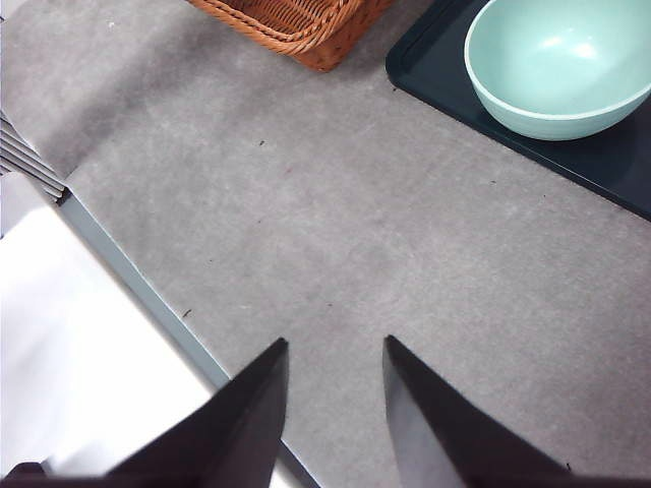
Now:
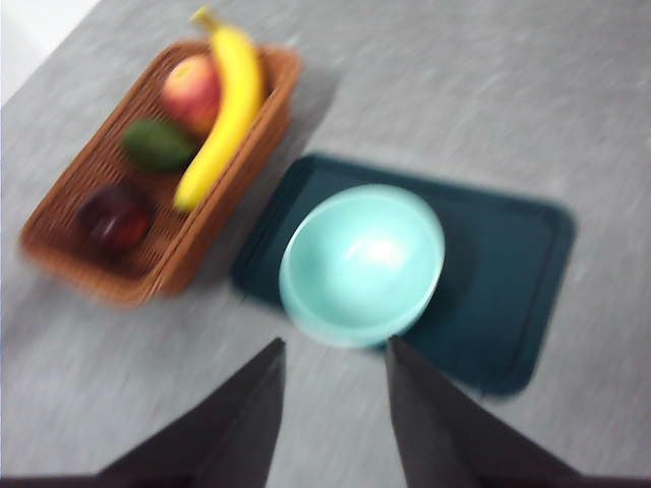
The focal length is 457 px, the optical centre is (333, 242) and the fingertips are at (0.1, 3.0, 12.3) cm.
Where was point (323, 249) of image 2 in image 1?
[510, 38]
